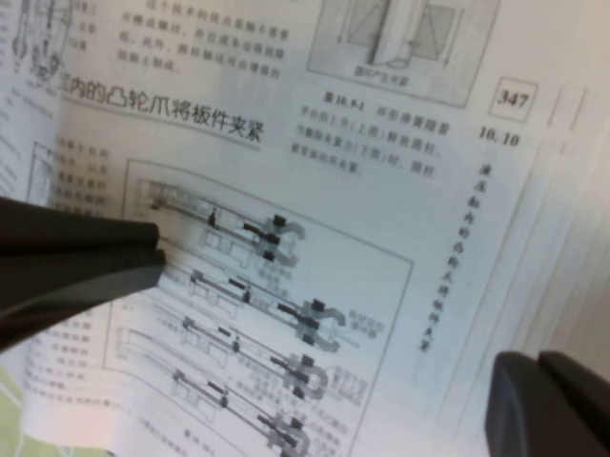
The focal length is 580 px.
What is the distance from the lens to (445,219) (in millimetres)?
140

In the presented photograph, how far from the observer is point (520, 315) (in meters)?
0.134

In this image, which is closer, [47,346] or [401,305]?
[401,305]

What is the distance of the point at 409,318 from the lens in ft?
0.483

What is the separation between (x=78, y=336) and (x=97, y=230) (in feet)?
0.199

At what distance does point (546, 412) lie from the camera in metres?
0.091

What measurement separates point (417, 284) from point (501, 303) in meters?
0.020

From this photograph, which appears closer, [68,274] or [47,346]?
[68,274]

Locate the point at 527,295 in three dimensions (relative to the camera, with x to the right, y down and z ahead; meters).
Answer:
(0.051, 0.013, 0.133)

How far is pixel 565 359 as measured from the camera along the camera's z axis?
11.2 centimetres

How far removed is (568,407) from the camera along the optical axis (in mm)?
92

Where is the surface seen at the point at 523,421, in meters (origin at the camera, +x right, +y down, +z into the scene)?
(0.035, 0.028, 0.091)

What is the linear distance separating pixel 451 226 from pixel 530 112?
0.101 ft

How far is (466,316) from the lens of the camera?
0.140 meters

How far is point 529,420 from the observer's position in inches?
3.55

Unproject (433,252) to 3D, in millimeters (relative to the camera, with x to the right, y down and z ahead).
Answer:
(32, 3, 142)

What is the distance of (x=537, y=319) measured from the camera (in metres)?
0.132

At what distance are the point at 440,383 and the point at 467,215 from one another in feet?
0.139

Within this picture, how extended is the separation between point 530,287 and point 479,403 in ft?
0.100

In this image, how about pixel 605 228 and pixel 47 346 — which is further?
pixel 47 346
